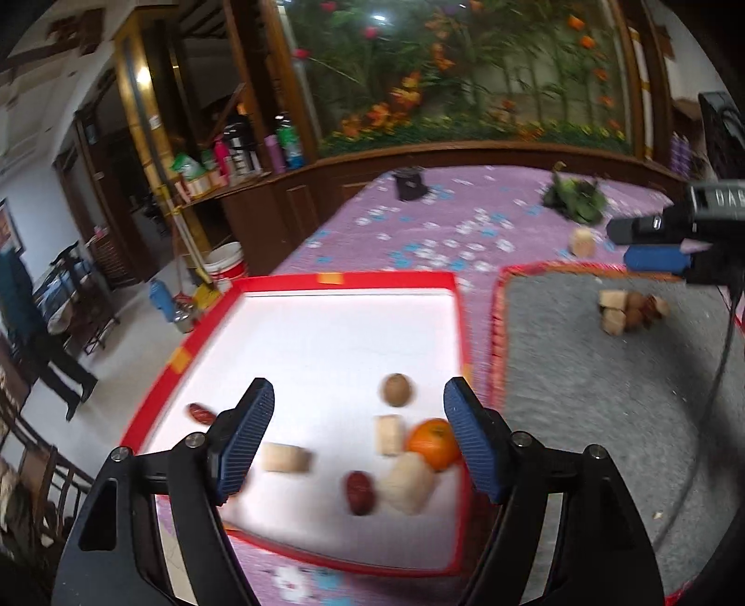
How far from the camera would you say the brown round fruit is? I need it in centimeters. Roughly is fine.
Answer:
around 19cm
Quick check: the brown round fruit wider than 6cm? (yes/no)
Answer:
no
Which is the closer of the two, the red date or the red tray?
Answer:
the red date
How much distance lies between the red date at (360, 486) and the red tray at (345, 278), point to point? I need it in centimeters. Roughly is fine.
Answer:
around 21cm
